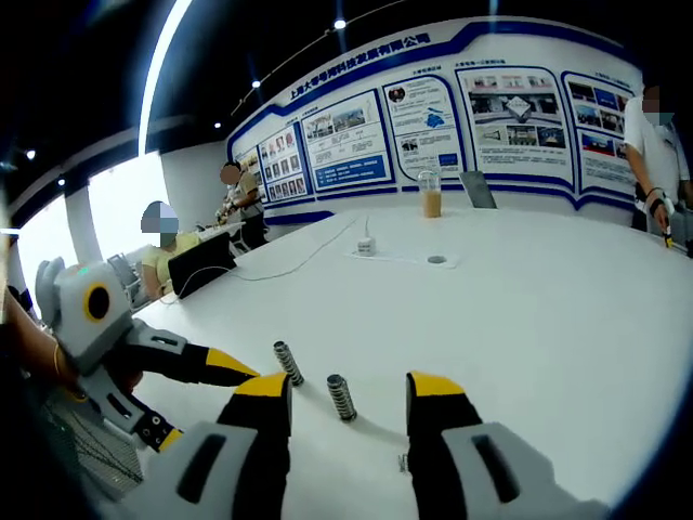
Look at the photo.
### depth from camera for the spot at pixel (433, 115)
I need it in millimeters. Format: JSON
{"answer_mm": 1652}

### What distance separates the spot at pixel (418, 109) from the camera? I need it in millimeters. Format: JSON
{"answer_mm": 1707}

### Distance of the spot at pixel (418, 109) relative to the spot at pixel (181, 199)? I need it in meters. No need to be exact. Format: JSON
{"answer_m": 4.28}

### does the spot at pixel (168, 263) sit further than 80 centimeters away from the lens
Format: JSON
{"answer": false}

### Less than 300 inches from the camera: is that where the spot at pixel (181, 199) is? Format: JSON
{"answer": true}

